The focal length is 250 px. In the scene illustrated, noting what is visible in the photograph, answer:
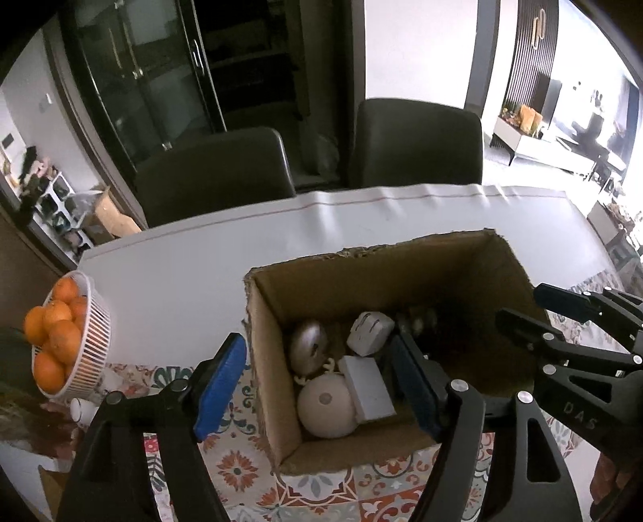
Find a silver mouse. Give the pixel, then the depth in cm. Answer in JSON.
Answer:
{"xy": [308, 347], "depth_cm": 24.9}

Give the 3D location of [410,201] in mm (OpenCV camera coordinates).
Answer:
(173, -136, 432)

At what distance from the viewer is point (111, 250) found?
1.422 ft

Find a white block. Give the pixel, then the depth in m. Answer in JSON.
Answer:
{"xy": [368, 388], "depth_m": 0.228}

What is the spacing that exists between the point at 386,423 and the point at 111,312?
1.626ft

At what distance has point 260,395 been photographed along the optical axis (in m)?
0.133

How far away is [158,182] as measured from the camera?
0.440 meters

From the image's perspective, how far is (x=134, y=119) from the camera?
35.13 inches

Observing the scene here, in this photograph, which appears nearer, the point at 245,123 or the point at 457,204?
the point at 457,204

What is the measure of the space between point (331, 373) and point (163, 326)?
0.889ft

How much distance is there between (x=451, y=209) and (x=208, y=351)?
48.2 centimetres

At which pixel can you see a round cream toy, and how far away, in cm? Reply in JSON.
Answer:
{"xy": [328, 406], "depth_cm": 21.9}

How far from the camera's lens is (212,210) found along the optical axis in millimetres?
487

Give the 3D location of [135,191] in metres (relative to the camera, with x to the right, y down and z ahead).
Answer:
(-1.241, -0.550, 1.265)

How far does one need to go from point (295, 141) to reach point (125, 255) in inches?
71.60

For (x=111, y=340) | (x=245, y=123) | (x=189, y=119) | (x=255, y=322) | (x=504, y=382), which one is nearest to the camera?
(x=255, y=322)

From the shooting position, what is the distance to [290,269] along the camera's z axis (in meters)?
0.185

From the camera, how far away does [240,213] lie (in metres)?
0.444

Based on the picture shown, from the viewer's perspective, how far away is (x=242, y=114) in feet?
7.839

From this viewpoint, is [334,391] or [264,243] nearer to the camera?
[334,391]

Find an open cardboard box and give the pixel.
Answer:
(265, 361)
